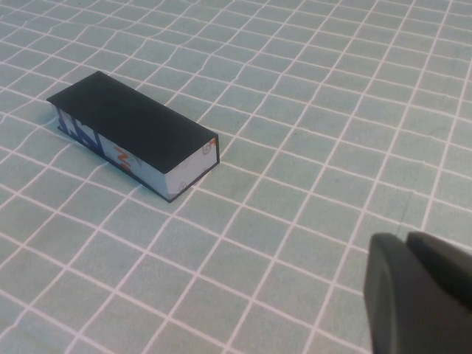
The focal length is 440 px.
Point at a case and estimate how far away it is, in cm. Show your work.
Position in the image: (128, 130)
Edges: (111, 163), (153, 100)
Apparent size = √((153 − 111)² + (163 − 100)²) = 76 px
Actual size ≈ 7.5 cm
Distance from the camera = focal length × actual size / apparent size = 440 × 7.5 / 76 = 43.4 cm
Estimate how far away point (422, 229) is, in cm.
36.8
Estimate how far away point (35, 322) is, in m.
0.322
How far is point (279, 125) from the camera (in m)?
0.470
